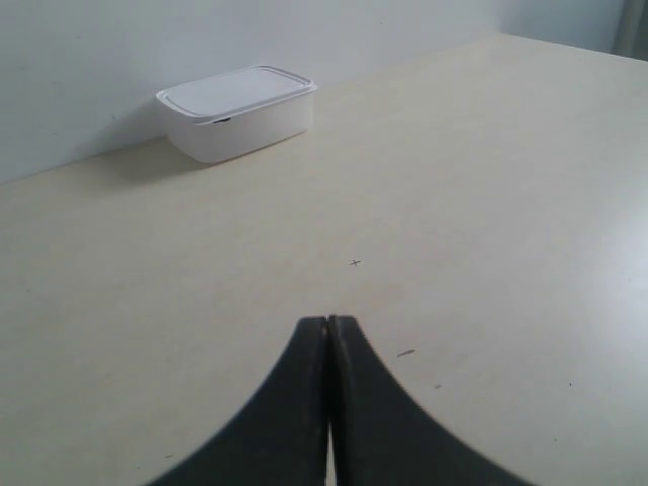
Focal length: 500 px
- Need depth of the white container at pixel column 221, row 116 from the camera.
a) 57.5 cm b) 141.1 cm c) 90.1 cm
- a)
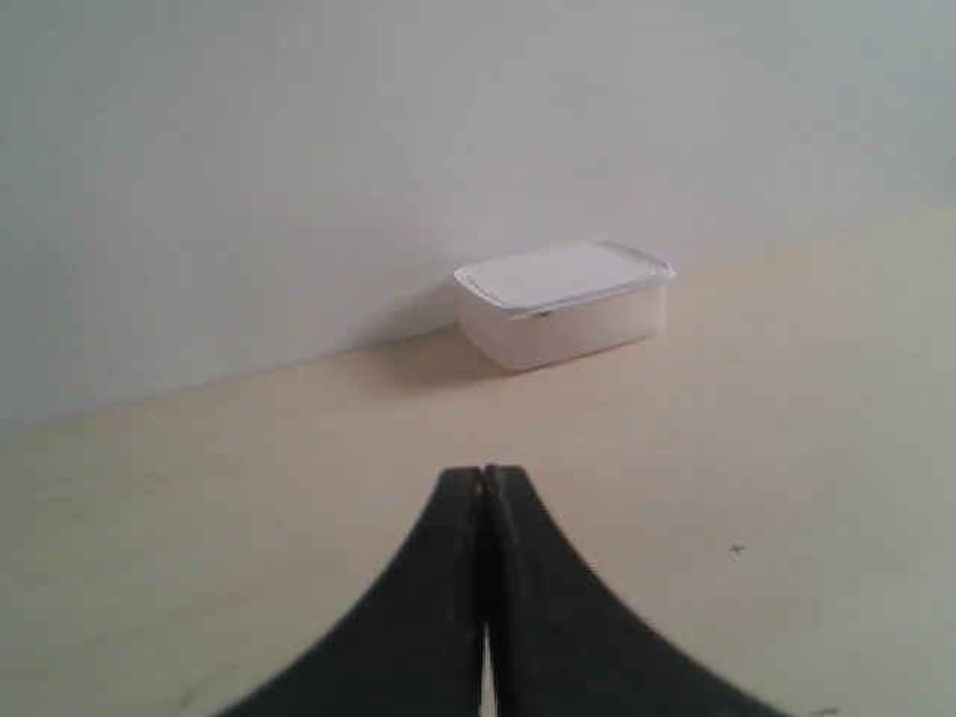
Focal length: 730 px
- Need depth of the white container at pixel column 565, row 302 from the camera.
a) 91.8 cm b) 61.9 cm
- b)
